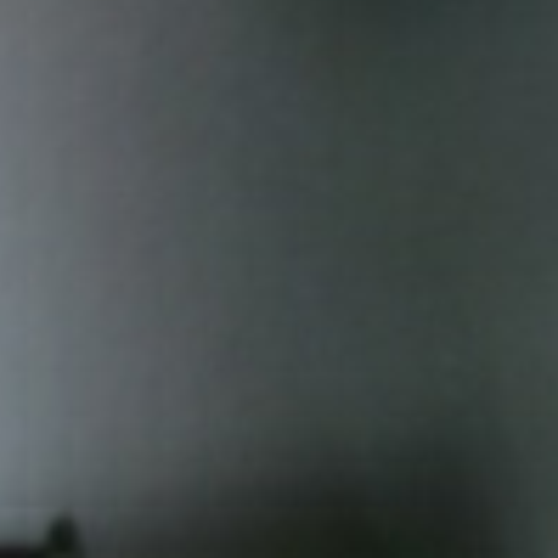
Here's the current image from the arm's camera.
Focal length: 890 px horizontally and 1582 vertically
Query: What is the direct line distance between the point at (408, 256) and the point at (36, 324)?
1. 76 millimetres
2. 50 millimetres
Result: 2.
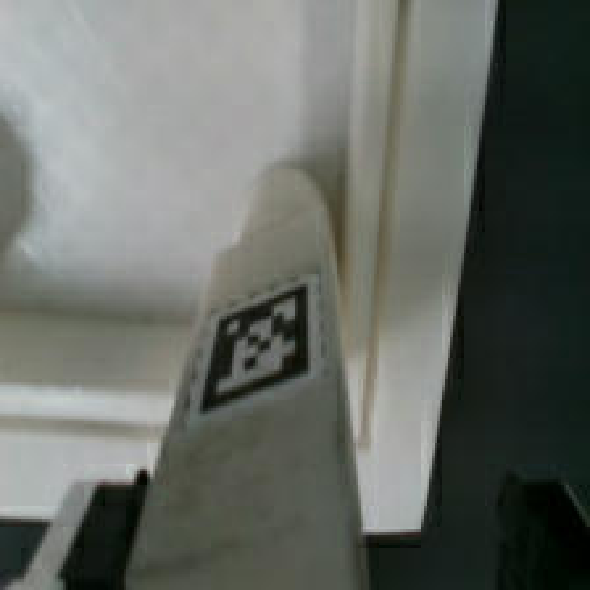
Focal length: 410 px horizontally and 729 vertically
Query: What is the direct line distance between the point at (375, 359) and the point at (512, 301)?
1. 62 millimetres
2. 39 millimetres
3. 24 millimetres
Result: 1.
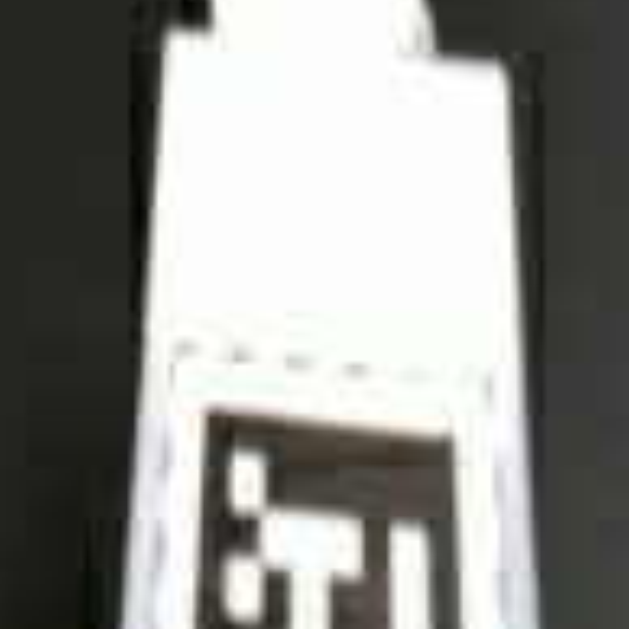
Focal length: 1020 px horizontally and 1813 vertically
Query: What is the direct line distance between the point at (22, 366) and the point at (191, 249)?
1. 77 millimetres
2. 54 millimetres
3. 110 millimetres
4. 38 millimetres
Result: 4.
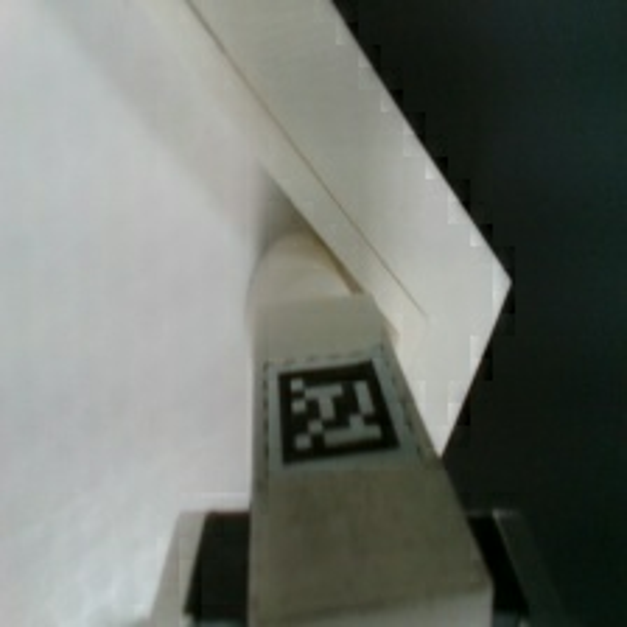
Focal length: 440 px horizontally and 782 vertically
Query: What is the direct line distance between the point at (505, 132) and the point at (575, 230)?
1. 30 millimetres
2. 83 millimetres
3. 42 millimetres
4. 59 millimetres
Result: 3.
